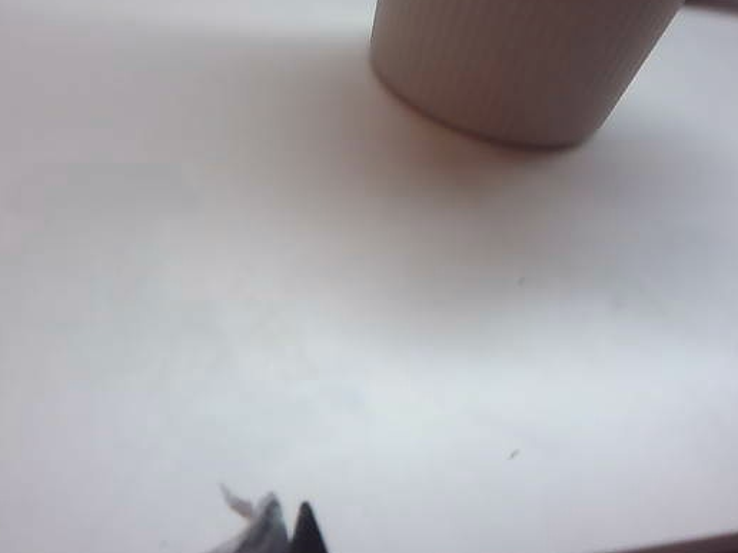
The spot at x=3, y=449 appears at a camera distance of 22.8 cm.
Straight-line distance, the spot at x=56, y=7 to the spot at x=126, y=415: 33.7 cm.
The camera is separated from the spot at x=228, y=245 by 32.4 cm.
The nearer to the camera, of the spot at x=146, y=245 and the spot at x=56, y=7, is the spot at x=146, y=245.
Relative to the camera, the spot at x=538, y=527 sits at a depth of 25.5 cm.
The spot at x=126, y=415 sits 24.8 cm from the camera.
